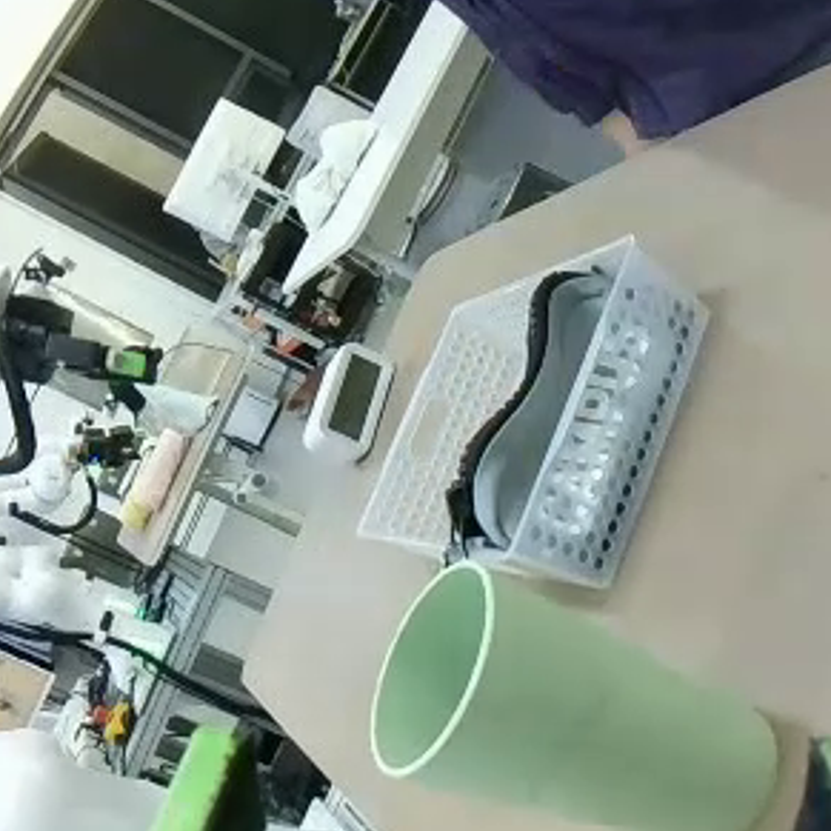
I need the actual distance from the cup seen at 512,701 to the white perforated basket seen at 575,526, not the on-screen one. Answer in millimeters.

248 millimeters

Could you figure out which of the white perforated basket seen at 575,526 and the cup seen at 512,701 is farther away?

the white perforated basket

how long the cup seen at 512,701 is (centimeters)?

17.2 centimeters

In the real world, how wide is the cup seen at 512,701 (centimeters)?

7.6 centimeters

